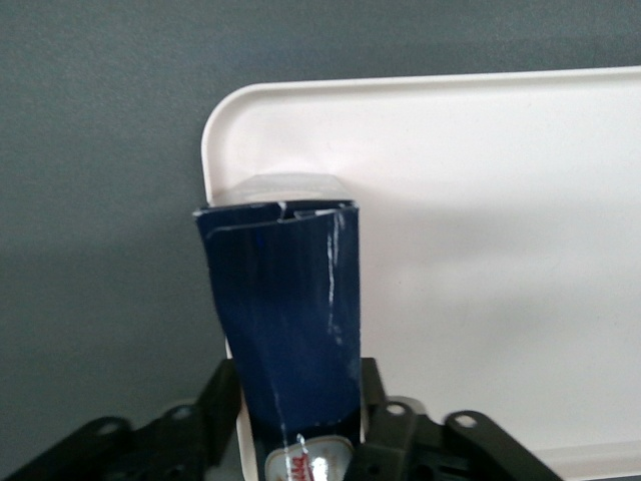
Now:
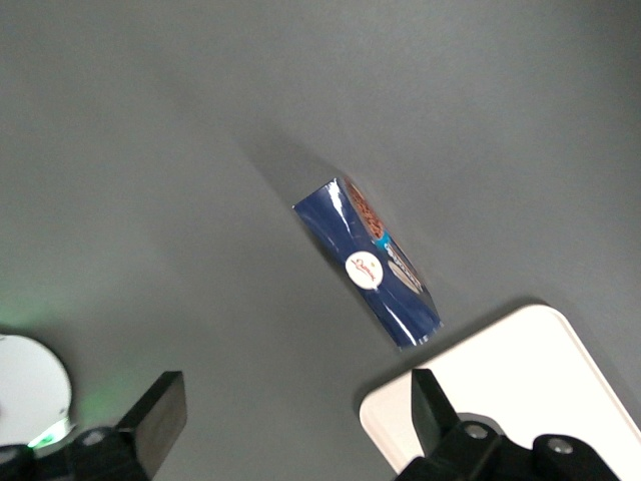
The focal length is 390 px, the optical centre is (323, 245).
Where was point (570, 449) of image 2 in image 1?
on the gripper
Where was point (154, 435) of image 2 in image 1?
on the gripper
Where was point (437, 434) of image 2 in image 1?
on the gripper
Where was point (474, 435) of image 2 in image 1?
on the gripper
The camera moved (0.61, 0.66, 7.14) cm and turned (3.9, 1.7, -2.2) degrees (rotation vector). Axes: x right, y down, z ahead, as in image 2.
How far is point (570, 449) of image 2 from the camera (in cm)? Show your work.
In image 1: it moves with the camera, so can't triangulate
Depth by eye ~ 9.2 cm
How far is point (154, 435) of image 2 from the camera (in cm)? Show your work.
In image 1: it moves with the camera, so can't triangulate
Depth by eye ~ 12.3 cm
